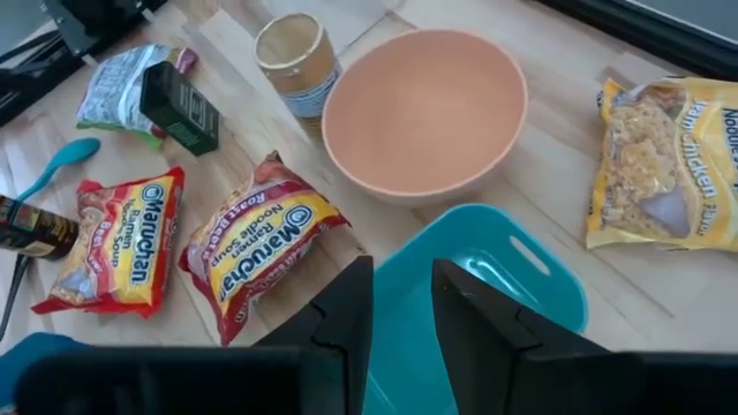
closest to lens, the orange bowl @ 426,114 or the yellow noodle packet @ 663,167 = the yellow noodle packet
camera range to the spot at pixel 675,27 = 12.2 inches
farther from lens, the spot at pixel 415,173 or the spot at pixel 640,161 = the spot at pixel 415,173
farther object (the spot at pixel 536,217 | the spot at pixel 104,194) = the spot at pixel 104,194
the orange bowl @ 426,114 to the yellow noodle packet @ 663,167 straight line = 7.1 inches
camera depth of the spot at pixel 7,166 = 19.6 inches
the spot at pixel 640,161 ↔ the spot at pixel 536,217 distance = 3.0 inches
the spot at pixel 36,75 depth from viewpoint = 20.9 inches
